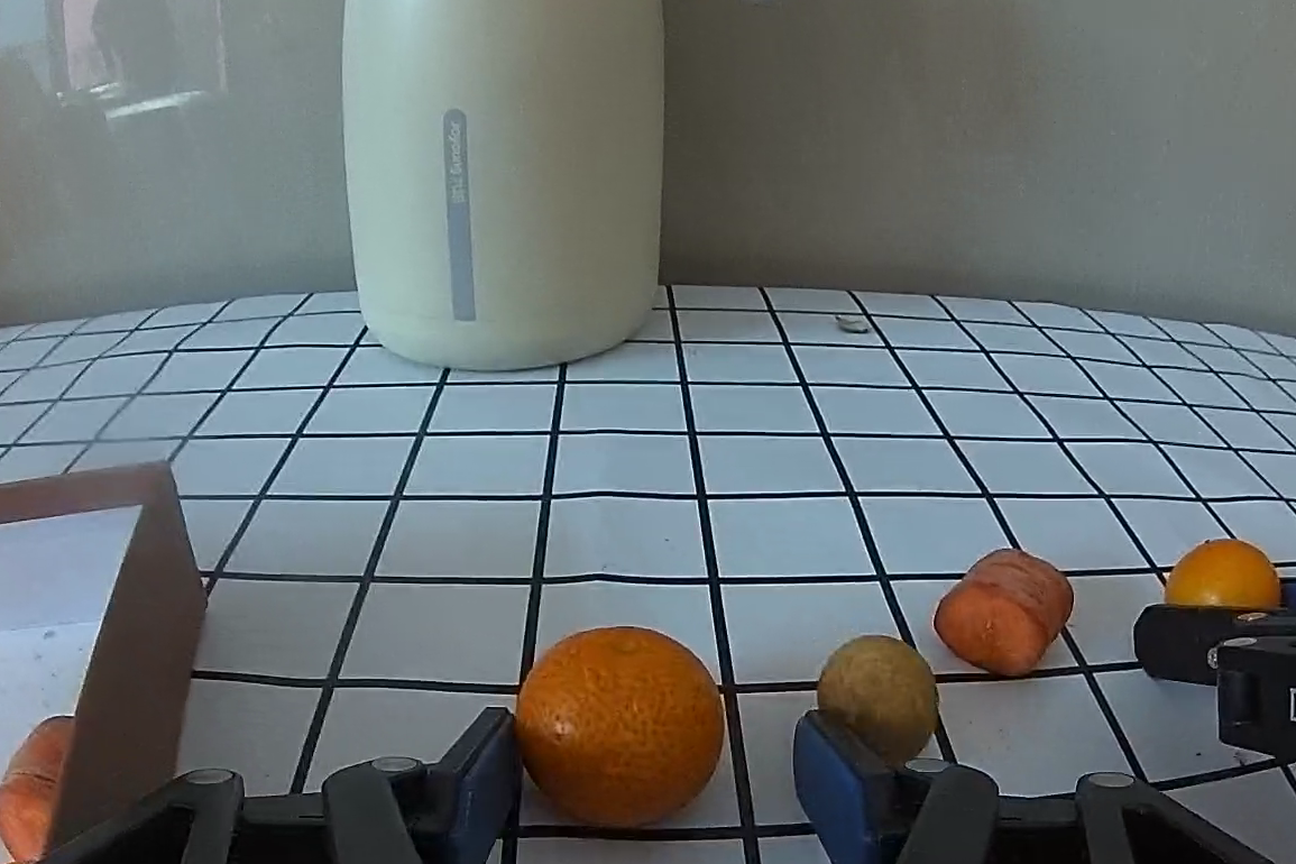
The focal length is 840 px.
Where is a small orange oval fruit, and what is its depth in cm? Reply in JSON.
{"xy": [616, 715], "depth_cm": 14.3}
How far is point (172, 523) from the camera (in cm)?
17.8
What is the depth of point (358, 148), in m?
0.286
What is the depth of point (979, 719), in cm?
18.2
